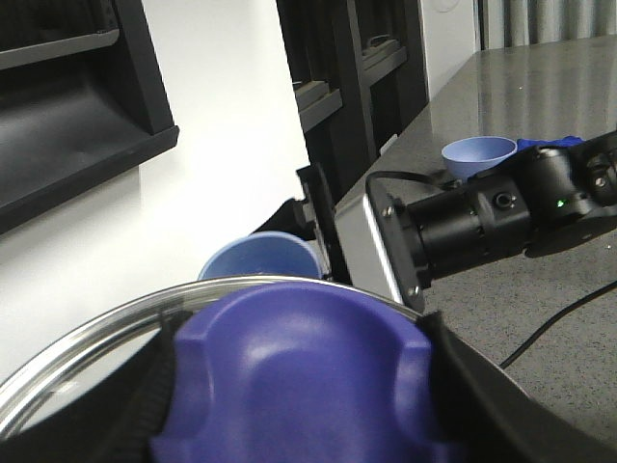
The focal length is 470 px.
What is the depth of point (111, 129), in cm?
47.5
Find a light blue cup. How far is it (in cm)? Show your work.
Pixel: (468, 156)
Edge pixels: (446, 167), (505, 138)
Apparent size = √((505 - 446)² + (167 - 138)²) = 66 px
True size ≈ 13.8 cm
Distance from the camera = focal length · true size / apparent size = 470 · 13.8 / 66 = 98.3 cm
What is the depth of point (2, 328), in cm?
44.6
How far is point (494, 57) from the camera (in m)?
2.037
